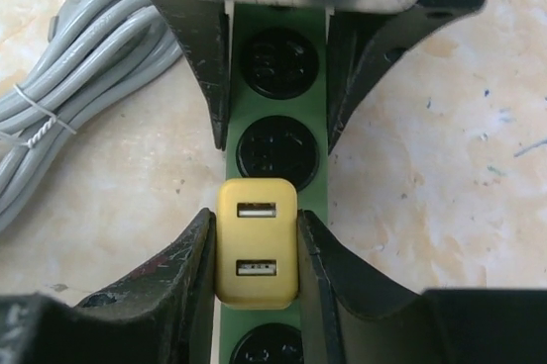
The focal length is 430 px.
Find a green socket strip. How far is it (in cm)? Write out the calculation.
Pixel: (256, 18)
Endpoints: (231, 112), (325, 112)
Apparent span = 325 − 231 = 94 px
Real span ≈ 4.3 cm
Distance = focal length × real span / apparent span = 430 × 4.3 / 94 = 19.7 cm
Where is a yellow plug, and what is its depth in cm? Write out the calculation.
Pixel: (256, 278)
Endpoints: (256, 178), (256, 309)
Apparent span = 309 − 178 = 131 px
Real span ≈ 4.1 cm
Distance = focal length × real span / apparent span = 430 × 4.1 / 131 = 13.5 cm
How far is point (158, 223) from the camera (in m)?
0.220
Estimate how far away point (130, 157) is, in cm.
22.4
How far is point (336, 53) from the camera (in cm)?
18.8
